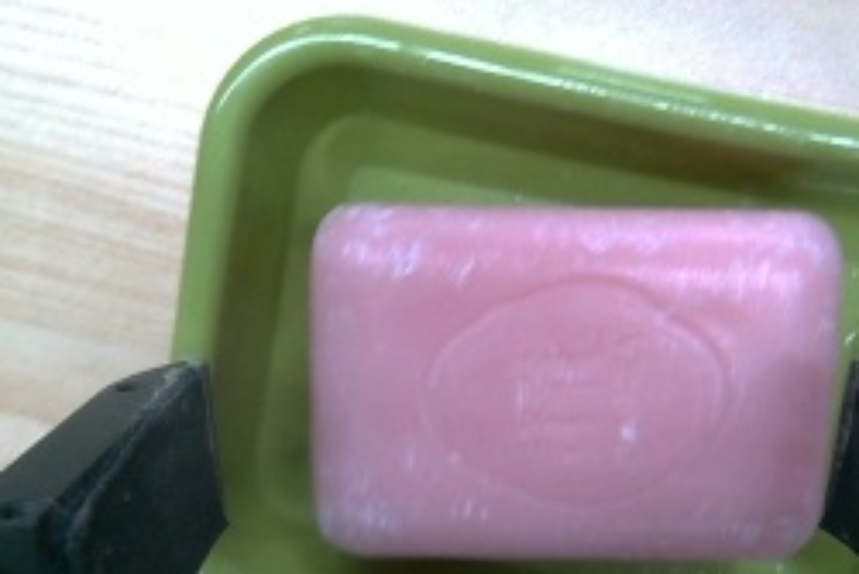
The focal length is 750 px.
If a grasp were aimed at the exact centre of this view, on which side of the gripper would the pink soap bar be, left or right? Right.
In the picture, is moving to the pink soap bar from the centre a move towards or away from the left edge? Away from.
